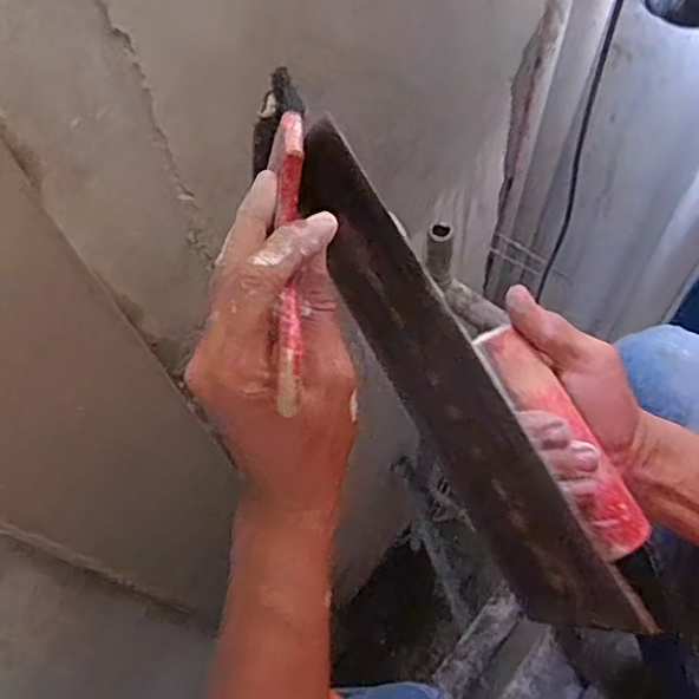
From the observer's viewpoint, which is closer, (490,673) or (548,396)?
(548,396)

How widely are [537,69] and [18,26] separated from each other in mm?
1053

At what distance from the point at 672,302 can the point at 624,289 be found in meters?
0.140

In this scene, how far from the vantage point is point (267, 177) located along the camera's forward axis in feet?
1.071

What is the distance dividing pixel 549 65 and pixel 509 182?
0.265 m

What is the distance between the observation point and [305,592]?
1.050 feet

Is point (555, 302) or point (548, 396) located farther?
point (555, 302)

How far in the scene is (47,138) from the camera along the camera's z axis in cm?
42.8

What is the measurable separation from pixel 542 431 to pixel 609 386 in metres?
0.054

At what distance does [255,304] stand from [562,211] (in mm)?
1464

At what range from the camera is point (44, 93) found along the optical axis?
41.1 cm

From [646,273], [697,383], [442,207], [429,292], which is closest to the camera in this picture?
[429,292]

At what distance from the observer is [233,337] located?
0.936ft

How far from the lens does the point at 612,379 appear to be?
0.375 meters

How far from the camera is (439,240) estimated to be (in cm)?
91.1

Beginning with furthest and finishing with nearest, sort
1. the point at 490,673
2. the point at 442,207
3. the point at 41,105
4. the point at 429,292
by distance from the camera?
the point at 442,207, the point at 490,673, the point at 41,105, the point at 429,292

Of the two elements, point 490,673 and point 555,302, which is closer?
point 490,673

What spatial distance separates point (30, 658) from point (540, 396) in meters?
0.698

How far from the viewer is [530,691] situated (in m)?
0.753

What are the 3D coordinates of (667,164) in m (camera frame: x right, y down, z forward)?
(0.747, -0.434, 1.569)

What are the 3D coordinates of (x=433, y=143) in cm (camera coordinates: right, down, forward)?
(13.0, -31.7, 103.0)

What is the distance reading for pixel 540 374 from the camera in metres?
0.373

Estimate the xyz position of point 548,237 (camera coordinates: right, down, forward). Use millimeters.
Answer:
(483, -271, 1624)
